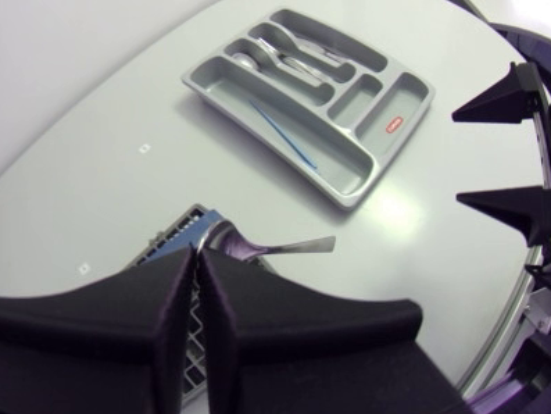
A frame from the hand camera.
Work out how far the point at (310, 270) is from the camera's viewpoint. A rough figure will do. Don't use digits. Four hundred three millimetres
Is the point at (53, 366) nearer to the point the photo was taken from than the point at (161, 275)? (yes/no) Yes
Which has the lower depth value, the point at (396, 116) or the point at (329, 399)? The point at (329, 399)
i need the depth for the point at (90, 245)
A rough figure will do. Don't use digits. Four hundred thirty-nine millimetres
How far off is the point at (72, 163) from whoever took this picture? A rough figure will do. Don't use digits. Five hundred fourteen millimetres
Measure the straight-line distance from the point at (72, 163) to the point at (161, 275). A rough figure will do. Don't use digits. Five hundred eighty-two millimetres
